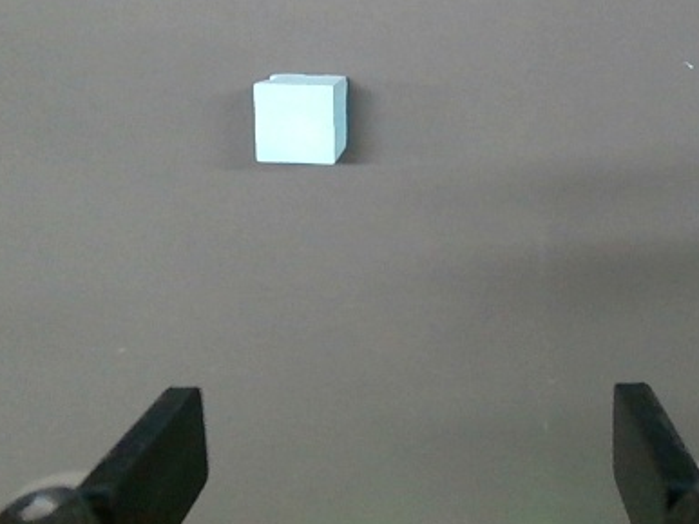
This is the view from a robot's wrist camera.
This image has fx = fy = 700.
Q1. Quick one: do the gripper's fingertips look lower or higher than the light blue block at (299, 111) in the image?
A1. Lower.

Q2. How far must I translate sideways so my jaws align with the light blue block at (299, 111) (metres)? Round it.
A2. Left 0.11 metres.

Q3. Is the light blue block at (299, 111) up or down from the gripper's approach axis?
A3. Up.

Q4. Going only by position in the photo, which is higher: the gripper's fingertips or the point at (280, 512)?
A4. The gripper's fingertips.

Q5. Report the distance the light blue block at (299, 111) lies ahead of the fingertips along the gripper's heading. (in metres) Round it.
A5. ~0.36 metres.

